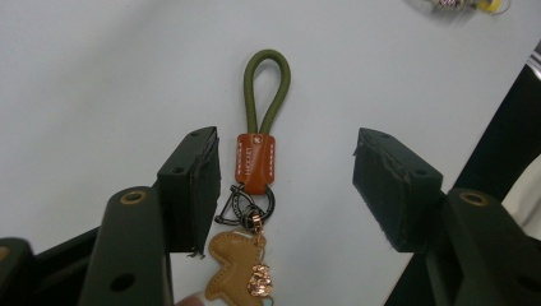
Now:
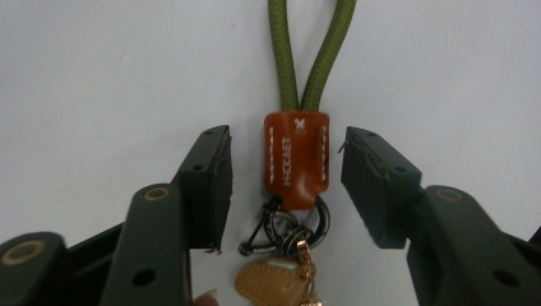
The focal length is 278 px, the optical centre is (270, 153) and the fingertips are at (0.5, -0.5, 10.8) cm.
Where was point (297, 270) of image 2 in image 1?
[252, 239]
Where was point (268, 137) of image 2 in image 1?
[239, 148]
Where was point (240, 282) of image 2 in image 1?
[212, 245]
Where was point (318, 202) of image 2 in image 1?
[267, 189]
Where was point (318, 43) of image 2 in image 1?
[271, 101]
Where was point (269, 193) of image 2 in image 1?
[237, 181]
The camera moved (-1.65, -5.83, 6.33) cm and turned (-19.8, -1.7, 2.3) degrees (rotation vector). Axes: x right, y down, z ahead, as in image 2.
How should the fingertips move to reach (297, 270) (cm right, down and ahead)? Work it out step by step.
Same point in image 1: (252, 239)
Lens distortion: small
With the camera's turn undone = (252, 239) rotated by (19.8, 1.7, -2.3) degrees = (262, 141)
Parallax in y = 141 − 270 = -129 px
Pixels from centre = 141 − 153 = -12 px
Depth = (focal length × move down − pixels from centre × move ahead) ÷ parallax = (278 × (-5.83) − (-12) × 6.33) ÷ (-129) = (-1620.74 − (-75.96)) ÷ (-129) = -1544.78 ÷ (-129) = 12.0 cm
Right of the camera = (x − centre x) × depth ÷ focal length = (297 − 270) × 12.0 ÷ 278 = 1.2 cm
Down from the camera = (y − centre y) × depth ÷ focal length = (270 − 153) × 12.0 ÷ 278 = 5.1 cm
Offset = (right, down, depth) − fingertips = (1.2, 5.1, 12.0) − (0.5, -0.5, 10.8) = (0.7, 5.6, 1.2) cm
If I closed now, would that point be between the fingertips? no
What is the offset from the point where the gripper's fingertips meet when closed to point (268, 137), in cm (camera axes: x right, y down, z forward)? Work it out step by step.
Same point in image 1: (239, 148)
Lens distortion: small
With the camera's turn undone = (239, 148) rotated by (19.8, 1.7, -2.3) degrees = (243, 49)
Parallax in y = 49 − 137 = -88 px
Pixels from centre = 49 − 153 = -104 px
Depth = (focal length × move down − pixels from centre × move ahead) ÷ parallax = (278 × (-5.83) − (-104) × 6.33) ÷ (-88) = (-1620.74 − (-658.32)) ÷ (-88) = -962.42 ÷ (-88) = 10.9 cm
Right of the camera = (x − centre x) × depth ÷ focal length = (268 − 270) × 10.9 ÷ 278 = -0.1 cm
Down from the camera = (y − centre y) × depth ÷ focal length = (137 − 153) × 10.9 ÷ 278 = -0.6 cm
Offset = (right, down, depth) − fingertips = (-0.1, -0.6, 10.9) − (0.5, -0.5, 10.8) = (-0.6, -0.1, 0.1) cm
If I closed now, would that point be between the fingertips? yes
